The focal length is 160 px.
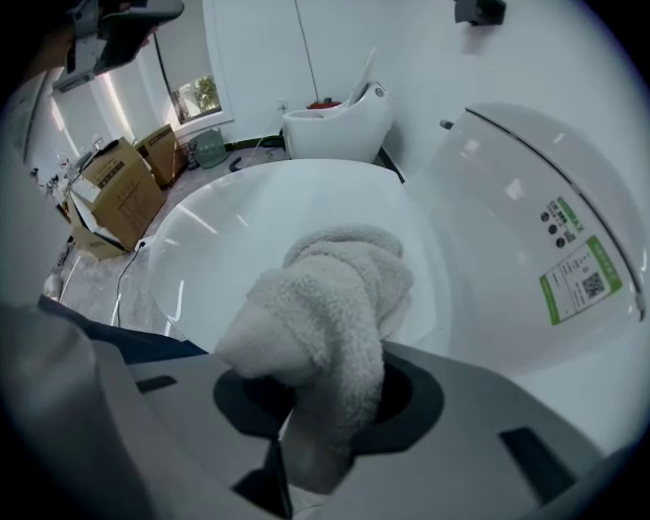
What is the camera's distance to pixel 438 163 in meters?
0.243

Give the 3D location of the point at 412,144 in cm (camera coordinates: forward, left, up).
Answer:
(76.2, -53.3, 70.8)

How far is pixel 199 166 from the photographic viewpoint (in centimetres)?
129.0

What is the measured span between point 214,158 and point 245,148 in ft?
1.250

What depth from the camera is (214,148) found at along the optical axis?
113.1cm

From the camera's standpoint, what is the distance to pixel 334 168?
0.869ft

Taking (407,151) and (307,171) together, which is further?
(407,151)

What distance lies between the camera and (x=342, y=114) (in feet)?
2.047

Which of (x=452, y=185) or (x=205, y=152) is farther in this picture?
(x=205, y=152)

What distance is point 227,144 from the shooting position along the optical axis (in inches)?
53.06

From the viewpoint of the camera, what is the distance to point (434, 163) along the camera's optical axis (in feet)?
0.823

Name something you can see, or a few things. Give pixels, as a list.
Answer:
- toilet lid [254,211]

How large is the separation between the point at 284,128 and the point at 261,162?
55.0cm

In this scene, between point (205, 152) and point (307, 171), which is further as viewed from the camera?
point (205, 152)

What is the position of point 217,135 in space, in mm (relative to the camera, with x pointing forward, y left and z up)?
(1091, 1020, 1166)

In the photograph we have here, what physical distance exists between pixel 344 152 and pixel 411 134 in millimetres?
453

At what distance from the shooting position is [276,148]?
136.7 centimetres

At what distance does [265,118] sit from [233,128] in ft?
1.169
